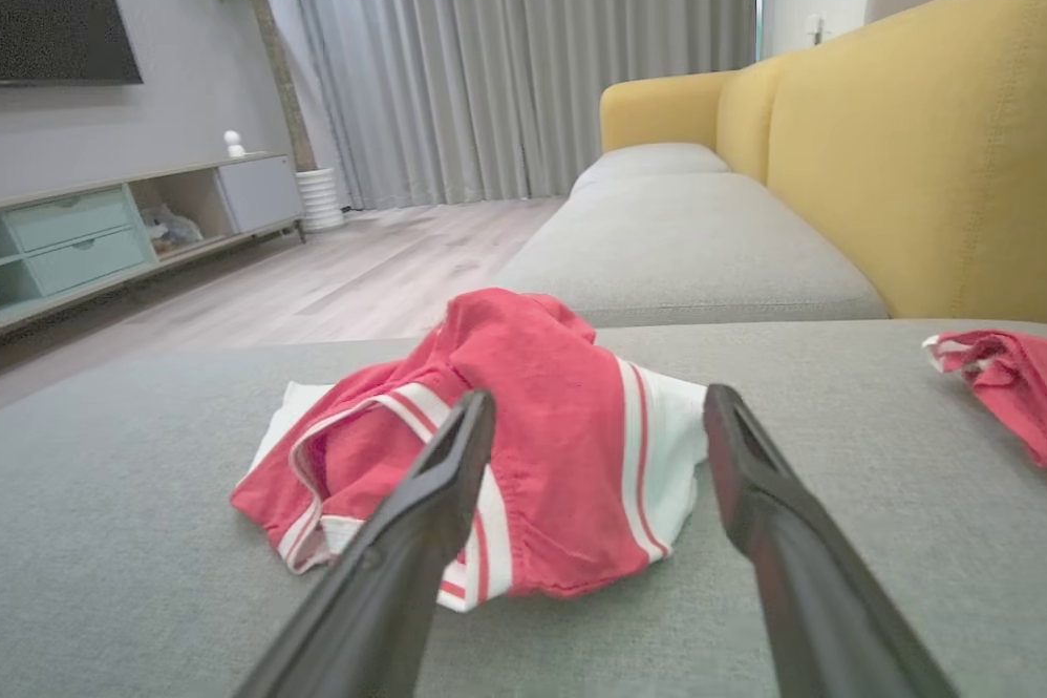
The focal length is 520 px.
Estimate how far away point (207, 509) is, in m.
0.290
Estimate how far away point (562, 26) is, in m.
3.227
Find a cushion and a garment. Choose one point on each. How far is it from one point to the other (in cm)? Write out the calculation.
Cushion: at (663, 250), depth: about 76.7 cm
Garment: at (598, 449), depth: about 22.1 cm
Offset across the image: about 22.8 cm
Depth offset = 76.7 - 22.1 = 54.6 cm
Straight-line distance = sqrt(offset across the image^2 + depth offset^2) = sqrt(22.8^2 + 54.6^2) = 59.2 cm
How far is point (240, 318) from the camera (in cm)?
181.9
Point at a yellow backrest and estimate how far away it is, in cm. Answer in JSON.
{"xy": [1018, 132], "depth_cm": 49.4}
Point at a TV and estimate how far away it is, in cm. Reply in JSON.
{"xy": [58, 35], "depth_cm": 185.9}
